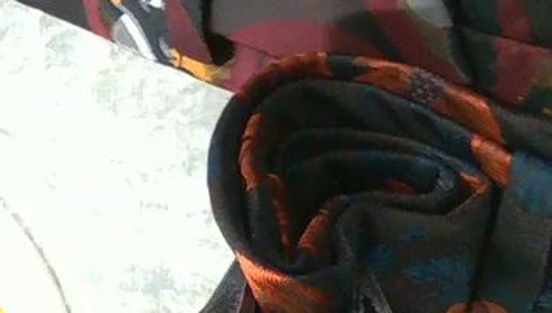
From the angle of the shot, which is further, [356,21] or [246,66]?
[246,66]

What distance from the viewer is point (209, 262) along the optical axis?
24.2cm

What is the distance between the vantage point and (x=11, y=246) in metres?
0.323

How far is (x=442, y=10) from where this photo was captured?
0.472ft

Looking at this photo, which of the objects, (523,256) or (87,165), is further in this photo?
(87,165)

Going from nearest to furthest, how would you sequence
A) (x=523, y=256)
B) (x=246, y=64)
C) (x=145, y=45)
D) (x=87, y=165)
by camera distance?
(x=523, y=256)
(x=246, y=64)
(x=145, y=45)
(x=87, y=165)

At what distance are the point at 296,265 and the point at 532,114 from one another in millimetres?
62

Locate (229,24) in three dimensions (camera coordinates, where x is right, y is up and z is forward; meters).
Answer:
(-0.011, 0.034, 0.177)

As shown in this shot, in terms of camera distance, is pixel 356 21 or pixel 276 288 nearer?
pixel 276 288

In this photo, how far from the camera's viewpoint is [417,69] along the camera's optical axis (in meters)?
0.149

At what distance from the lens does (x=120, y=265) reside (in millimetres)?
280

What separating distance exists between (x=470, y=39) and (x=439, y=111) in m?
0.017

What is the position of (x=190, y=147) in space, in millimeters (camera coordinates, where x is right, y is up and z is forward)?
(-28, 3, 226)

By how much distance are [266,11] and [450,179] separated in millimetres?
62

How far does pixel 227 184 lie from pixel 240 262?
1.7 centimetres

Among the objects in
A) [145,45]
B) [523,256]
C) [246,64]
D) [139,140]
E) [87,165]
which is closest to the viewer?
[523,256]

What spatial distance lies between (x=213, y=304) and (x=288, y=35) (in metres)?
0.079

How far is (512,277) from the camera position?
5.78 inches

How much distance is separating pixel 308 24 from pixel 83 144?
5.24 inches

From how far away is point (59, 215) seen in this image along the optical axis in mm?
295

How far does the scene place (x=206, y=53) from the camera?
18.6cm

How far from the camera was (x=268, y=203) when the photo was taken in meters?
0.128

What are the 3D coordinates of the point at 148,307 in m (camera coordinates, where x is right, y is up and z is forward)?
(-0.052, -0.062, 0.279)
